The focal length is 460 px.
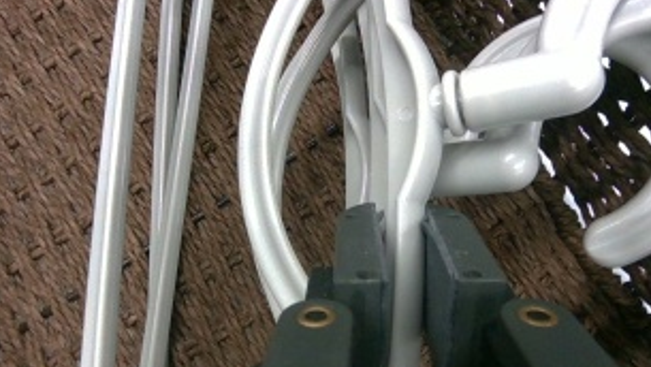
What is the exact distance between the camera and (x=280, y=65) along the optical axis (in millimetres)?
121

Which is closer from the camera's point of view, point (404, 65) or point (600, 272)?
point (404, 65)

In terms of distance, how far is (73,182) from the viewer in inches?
8.22

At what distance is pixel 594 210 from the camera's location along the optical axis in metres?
0.169

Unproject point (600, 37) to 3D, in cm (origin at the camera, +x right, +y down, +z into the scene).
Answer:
(4.9, -2.6, 8.0)

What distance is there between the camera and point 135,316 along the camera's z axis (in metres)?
0.193

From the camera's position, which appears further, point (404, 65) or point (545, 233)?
point (545, 233)

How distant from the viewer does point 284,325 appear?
68 millimetres

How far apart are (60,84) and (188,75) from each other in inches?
2.43

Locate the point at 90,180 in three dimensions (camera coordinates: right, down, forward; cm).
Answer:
(-10.2, -0.1, 20.8)

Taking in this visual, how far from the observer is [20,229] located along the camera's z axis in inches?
8.12

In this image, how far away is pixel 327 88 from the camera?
0.207 metres

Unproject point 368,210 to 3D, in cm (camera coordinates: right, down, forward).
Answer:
(1.0, 0.6, 10.6)

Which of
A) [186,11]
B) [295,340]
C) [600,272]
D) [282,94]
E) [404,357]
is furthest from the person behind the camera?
[186,11]

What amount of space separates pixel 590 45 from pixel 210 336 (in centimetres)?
16.8

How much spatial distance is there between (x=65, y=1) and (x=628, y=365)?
0.965 feet

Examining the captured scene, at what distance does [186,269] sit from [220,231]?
0.021 metres

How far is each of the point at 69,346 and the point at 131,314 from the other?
0.028 m

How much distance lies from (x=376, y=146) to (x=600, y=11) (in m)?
0.054

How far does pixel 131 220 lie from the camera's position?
203mm

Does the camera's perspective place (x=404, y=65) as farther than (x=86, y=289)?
No

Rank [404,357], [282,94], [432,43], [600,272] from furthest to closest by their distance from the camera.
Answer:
[432,43], [600,272], [282,94], [404,357]

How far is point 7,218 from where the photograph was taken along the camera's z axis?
20.8 centimetres
